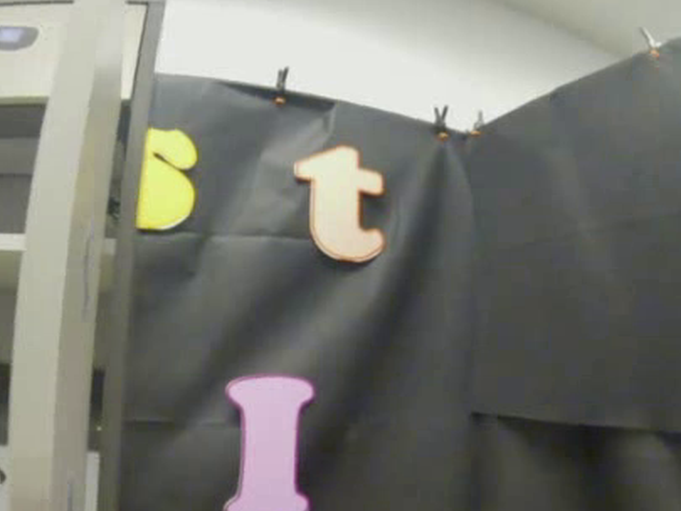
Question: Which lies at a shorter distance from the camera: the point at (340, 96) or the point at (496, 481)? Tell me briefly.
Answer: It looks like the point at (496, 481) is nearer.

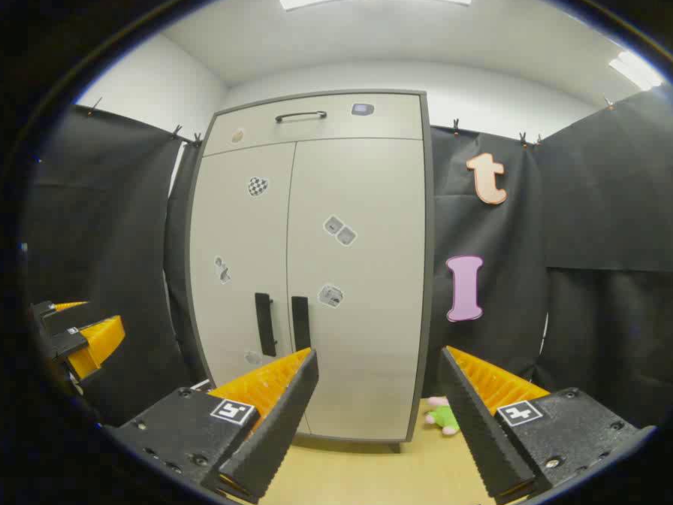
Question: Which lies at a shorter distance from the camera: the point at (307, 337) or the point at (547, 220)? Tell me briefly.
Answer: It looks like the point at (307, 337) is nearer.

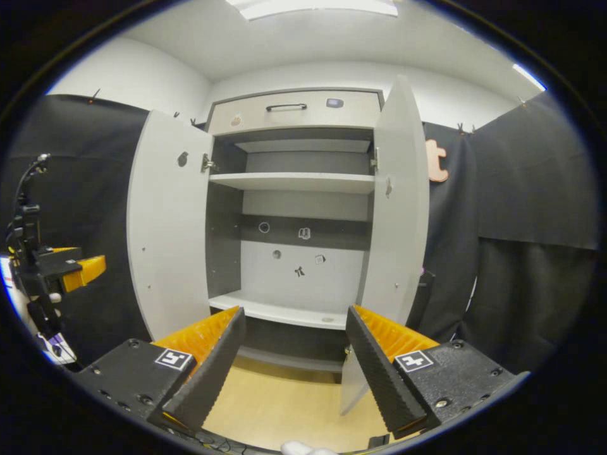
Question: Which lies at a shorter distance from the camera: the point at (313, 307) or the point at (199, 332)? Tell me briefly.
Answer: It looks like the point at (199, 332) is nearer.

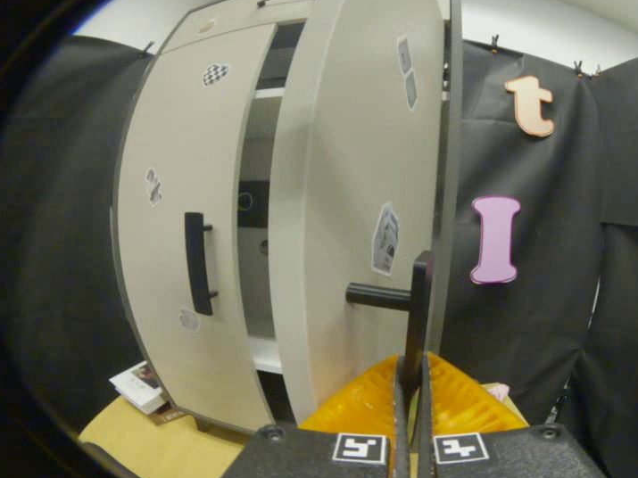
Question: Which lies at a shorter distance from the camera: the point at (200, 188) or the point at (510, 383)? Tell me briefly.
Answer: It looks like the point at (200, 188) is nearer.

